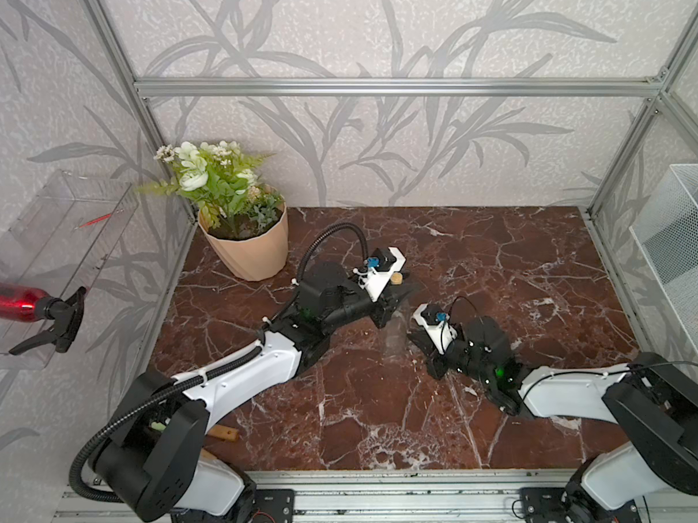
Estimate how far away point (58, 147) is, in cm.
76.5
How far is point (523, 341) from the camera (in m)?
0.97
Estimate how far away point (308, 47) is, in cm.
91.5
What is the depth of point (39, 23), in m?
0.72
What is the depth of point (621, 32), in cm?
89.3
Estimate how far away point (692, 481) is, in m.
0.44
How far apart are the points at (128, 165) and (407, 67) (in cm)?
67.9
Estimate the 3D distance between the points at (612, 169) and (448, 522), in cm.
94.8
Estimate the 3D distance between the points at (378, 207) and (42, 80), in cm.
79.6
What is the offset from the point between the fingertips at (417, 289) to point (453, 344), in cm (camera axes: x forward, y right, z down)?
0.3, 6.8, 10.1
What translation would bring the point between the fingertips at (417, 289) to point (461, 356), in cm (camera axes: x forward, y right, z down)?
-1.9, 7.8, 11.9
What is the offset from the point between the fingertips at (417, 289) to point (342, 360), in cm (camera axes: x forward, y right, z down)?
16.3, -15.0, 17.5
